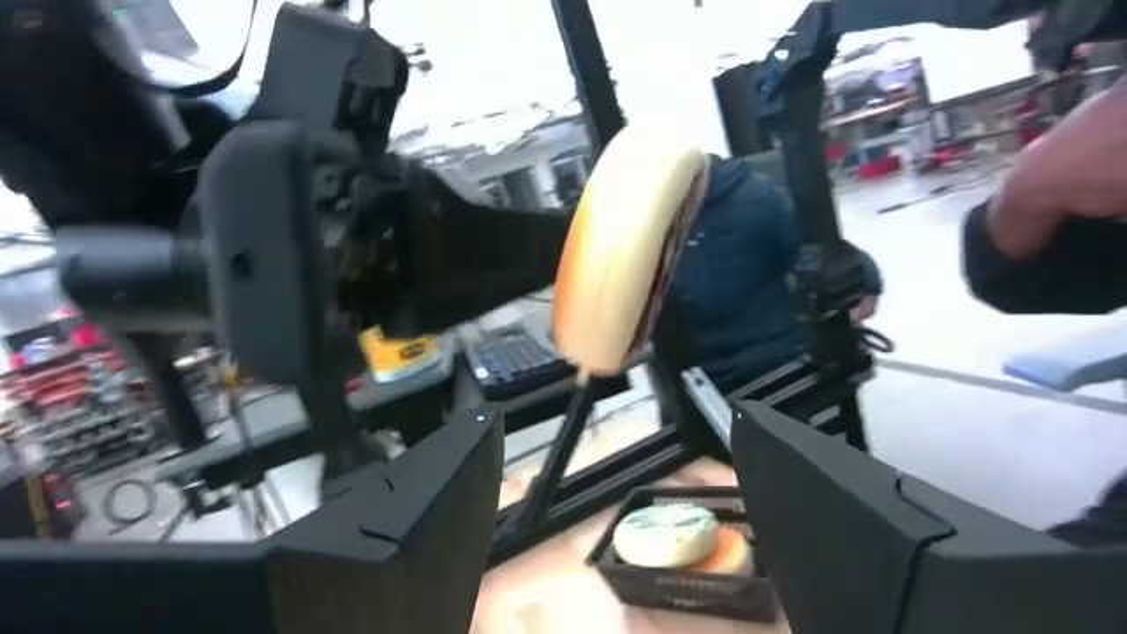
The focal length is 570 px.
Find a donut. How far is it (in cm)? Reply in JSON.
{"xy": [624, 247], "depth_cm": 15.5}
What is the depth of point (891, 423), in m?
2.273
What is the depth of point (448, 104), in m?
3.752
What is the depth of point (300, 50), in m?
0.195
